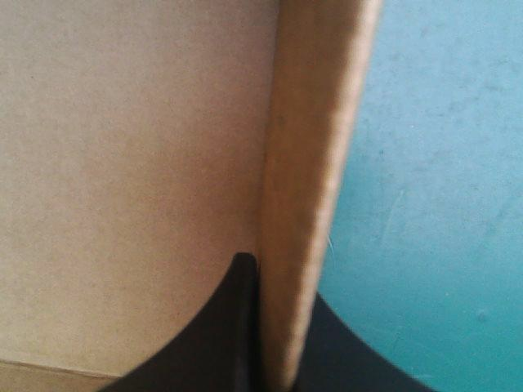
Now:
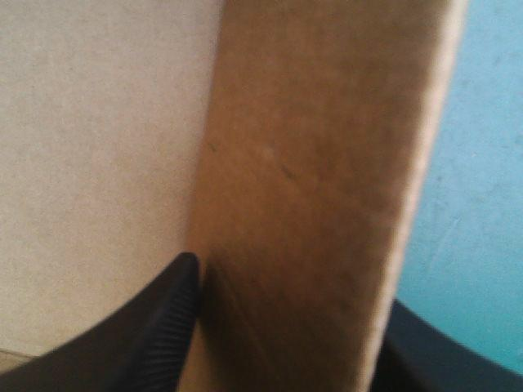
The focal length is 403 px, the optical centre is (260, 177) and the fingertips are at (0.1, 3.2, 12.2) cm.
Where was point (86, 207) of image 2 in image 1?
[65, 214]
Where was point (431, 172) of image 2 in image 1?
[371, 146]
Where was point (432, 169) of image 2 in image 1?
[373, 143]
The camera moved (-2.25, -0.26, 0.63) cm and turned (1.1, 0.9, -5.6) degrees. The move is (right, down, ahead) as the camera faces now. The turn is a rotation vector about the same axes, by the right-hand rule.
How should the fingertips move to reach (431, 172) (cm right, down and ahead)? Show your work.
Match in image 1: (371, 146)
Lens distortion: small
Without the rotation = (371, 146) rotated by (-1.1, -0.9, 5.6) degrees = (366, 164)
Shift in x = 366 − 431 = -65 px
Pixels from centre = 366 − 260 = 106 px
Depth = (focal length × move right − pixels from centre × move ahead) ÷ shift = (403 × (-2.25) − 106 × 0.63) ÷ (-65) = (-906.75 − 66.78) ÷ (-65) = -973.53 ÷ (-65) = 15.0 cm
Right of the camera = (x − centre x) × depth ÷ focal length = (431 − 260) × 15.0 ÷ 403 = 6.4 cm
Down from the camera = (y − centre y) × depth ÷ focal length = (172 − 177) × 15.0 ÷ 403 = -0.2 cm
From the fingertips = (right, down, depth) − fingertips = (6.4, -0.2, 15.0) − (0.1, 3.2, 12.2) = (6.3, -3.4, 2.8) cm
If I closed now, would that point be between the fingertips? no
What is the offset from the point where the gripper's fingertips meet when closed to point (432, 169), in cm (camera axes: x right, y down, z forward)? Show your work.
Match in image 1: (373, 143)
Lens distortion: small
Without the rotation = (373, 143) rotated by (-1.1, -0.9, 5.6) degrees = (368, 162)
Shift in x = 368 − 432 = -64 px
Pixels from centre = 368 − 260 = 108 px
Depth = (focal length × move right − pixels from centre × move ahead) ÷ shift = (403 × (-2.25) − 108 × 0.63) ÷ (-64) = (-906.75 − 68.04) ÷ (-64) = -974.79 ÷ (-64) = 15.2 cm
Right of the camera = (x − centre x) × depth ÷ focal length = (432 − 260) × 15.2 ÷ 403 = 6.5 cm
Down from the camera = (y − centre y) × depth ÷ focal length = (169 − 177) × 15.2 ÷ 403 = -0.3 cm
From the fingertips = (right, down, depth) − fingertips = (6.5, -0.3, 15.2) − (0.1, 3.2, 12.2) = (6.4, -3.5, 3.0) cm
If I closed now, would that point be between the fingertips? no
